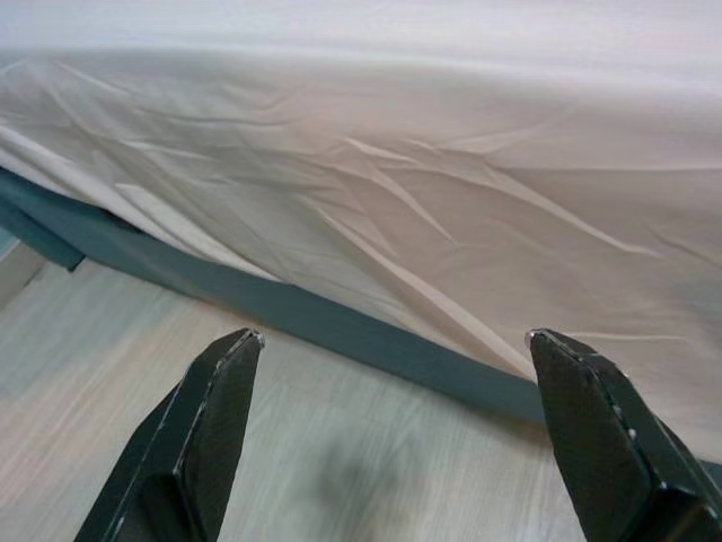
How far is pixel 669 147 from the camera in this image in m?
0.172

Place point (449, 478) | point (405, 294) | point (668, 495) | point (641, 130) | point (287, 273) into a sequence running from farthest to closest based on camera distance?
point (449, 478) → point (287, 273) → point (405, 294) → point (641, 130) → point (668, 495)

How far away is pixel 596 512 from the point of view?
0.259 feet

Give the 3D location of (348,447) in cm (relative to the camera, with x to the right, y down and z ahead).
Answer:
(-2.0, 21.5, 55.7)

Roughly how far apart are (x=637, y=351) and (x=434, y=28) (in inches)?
7.76

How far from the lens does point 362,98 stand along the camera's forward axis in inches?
8.96

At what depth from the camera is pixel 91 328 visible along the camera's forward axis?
74.2 cm

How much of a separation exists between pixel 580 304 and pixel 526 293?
0.028m

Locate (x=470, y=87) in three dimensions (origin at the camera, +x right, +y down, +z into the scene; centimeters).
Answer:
(4.6, -8.0, 20.0)

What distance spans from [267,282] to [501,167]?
0.959 ft

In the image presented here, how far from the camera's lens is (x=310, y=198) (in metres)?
0.291

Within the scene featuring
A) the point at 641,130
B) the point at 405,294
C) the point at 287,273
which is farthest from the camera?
the point at 287,273

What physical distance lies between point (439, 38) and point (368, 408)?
46.3 centimetres

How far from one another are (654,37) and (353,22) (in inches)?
5.42

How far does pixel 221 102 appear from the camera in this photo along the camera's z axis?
10.75 inches

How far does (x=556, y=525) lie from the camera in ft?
1.555

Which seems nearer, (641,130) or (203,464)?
(203,464)

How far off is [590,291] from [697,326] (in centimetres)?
4.9

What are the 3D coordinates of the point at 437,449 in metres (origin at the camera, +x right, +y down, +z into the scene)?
(0.085, 0.210, 0.537)

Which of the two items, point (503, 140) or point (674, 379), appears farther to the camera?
point (674, 379)

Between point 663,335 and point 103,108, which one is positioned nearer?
point 663,335

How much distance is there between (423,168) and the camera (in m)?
0.231

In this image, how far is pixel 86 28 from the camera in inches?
13.01
